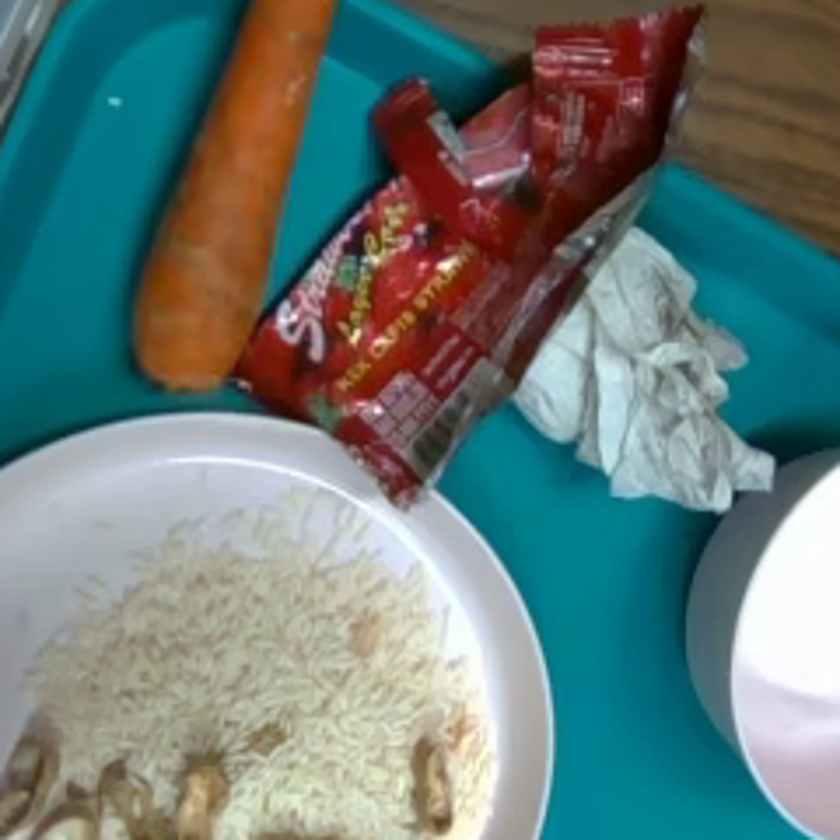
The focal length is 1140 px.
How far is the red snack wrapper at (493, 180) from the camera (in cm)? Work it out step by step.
Actual size ≈ 11.1 cm
Edge pixels: (319, 424), (604, 26)
Size in the image = √((604 - 319)² + (424 - 26)²) = 490 px
Depth = focal length · actual size / size in the image = 1140 · 11.1 / 490 = 25.8 cm
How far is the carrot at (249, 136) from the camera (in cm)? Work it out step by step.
Actual size ≈ 2.1 cm
Edge pixels: (203, 124), (295, 148)
Size in the image = √((295 - 203)² + (148 - 124)²) = 95 px
Depth = focal length · actual size / size in the image = 1140 · 2.1 / 95 = 25.2 cm
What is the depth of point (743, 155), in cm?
32.3
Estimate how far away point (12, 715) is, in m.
0.288
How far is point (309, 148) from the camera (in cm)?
28.9
